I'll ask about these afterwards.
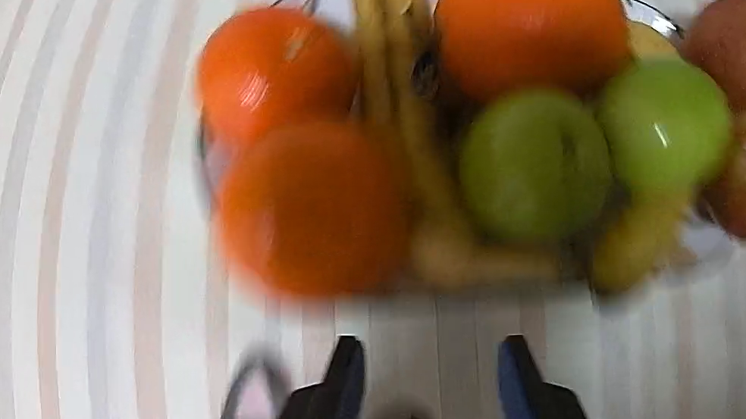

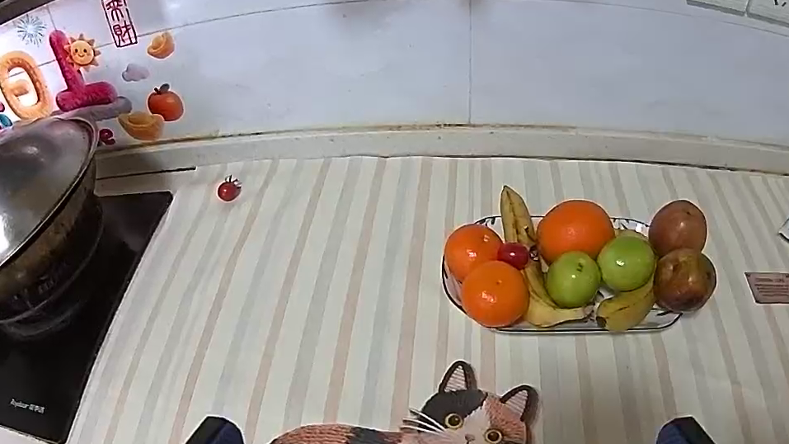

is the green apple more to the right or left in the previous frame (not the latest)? right
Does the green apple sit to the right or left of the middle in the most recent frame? right
